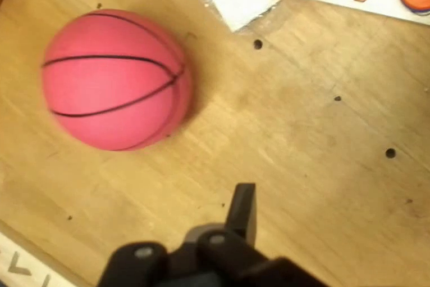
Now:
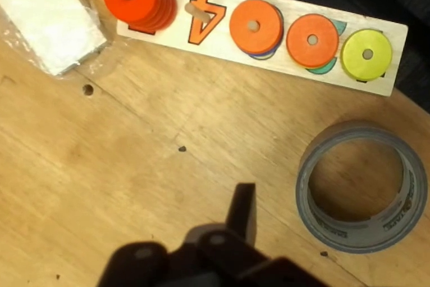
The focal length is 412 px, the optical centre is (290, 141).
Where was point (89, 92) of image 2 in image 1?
[258, 46]
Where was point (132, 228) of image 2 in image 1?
[289, 167]
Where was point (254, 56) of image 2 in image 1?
[416, 12]
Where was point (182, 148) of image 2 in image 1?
[338, 98]
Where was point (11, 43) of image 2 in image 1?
[196, 2]
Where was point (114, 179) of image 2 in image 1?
[276, 124]
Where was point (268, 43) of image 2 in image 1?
out of view
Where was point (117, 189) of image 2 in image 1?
[277, 133]
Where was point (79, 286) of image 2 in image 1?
hidden
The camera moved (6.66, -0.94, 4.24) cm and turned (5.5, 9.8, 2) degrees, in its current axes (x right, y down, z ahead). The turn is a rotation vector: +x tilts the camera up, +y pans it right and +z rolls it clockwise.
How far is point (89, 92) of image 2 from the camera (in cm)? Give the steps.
In image 1: (258, 46)
Lens distortion: small
Corrected for the turn = (258, 46) rotated by (-5.5, -9.8, -2) degrees = (184, 87)
Shift in x = 184 - 89 = 95 px
Pixels from centre = 184 - 290 = -106 px
Depth = (focal length * move right - pixels from centre * move ahead) / shift = (412 * 6.66 - (-106) * 4.24) / 95 = (2743.92 - (-449.44)) / 95 = 3193.36 / 95 = 33.6 cm
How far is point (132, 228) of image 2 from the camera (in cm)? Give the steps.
In image 1: (289, 167)
Lens distortion: small
Corrected for the turn = (289, 167) rotated by (-5.5, -9.8, -2) degrees = (219, 209)
Shift in x = 219 - 132 = 87 px
Pixels from centre = 219 - 290 = -71 px
Depth = (focal length * move right - pixels from centre * move ahead) / shift = (412 * 6.66 - (-71) * 4.24) / 87 = (2743.92 - (-301.04)) / 87 = 3044.96 / 87 = 35.0 cm
